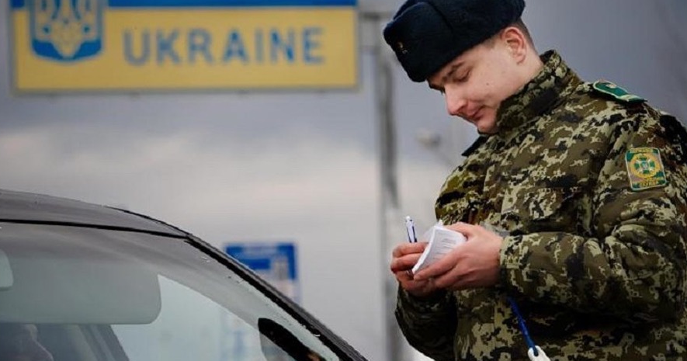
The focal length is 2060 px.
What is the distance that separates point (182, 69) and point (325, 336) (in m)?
16.9

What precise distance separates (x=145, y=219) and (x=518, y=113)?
0.78 meters

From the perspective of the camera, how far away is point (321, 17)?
66.4 feet

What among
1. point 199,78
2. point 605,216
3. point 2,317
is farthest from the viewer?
point 199,78

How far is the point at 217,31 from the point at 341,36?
1.22 meters

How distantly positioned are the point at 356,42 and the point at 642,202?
16.1m

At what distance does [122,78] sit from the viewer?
20.3 metres

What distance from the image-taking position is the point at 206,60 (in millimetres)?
20468

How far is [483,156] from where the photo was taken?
4.27m

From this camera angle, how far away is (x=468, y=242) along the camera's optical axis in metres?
3.92

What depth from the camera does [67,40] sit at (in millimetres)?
20141

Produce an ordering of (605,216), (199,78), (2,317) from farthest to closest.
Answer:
1. (199,78)
2. (605,216)
3. (2,317)

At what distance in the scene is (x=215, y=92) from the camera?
20.6 metres

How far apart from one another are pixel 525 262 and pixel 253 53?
16806 mm

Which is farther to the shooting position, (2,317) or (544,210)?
(544,210)

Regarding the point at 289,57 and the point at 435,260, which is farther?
the point at 289,57

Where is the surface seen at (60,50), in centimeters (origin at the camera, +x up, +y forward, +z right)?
(127, 2011, -275)

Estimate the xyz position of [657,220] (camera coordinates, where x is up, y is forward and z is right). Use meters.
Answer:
(-0.07, 3.82, 0.58)

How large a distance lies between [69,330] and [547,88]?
1.16m

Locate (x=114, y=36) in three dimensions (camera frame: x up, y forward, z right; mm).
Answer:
(1408, 20142, -2233)

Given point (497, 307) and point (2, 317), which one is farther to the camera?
point (497, 307)

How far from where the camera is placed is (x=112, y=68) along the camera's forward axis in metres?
20.3

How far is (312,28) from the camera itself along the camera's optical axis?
20.3 m
